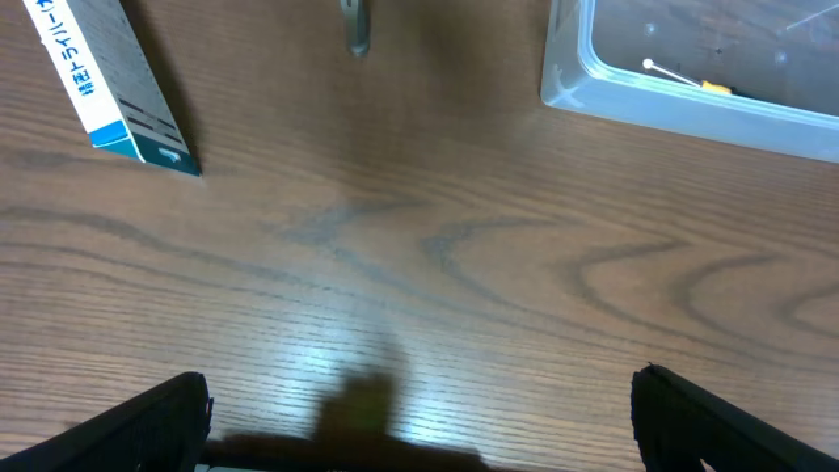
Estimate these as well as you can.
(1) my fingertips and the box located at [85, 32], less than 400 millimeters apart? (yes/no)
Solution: Yes.
